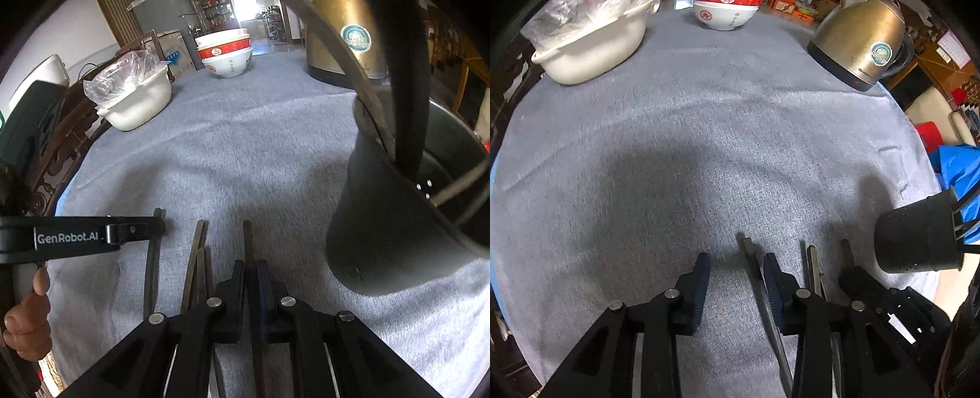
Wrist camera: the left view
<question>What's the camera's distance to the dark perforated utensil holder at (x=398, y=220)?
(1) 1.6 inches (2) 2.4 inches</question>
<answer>1</answer>
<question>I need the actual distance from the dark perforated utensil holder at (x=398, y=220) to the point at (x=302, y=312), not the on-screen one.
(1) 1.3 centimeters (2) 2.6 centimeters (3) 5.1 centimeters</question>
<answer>3</answer>
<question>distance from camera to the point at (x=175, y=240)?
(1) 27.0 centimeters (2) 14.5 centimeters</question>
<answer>2</answer>
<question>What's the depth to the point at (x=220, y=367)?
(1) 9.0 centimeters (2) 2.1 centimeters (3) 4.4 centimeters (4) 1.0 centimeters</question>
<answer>1</answer>
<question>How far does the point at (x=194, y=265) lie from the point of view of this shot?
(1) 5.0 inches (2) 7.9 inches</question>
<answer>1</answer>
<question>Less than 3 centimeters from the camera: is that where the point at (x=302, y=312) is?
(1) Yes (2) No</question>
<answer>2</answer>
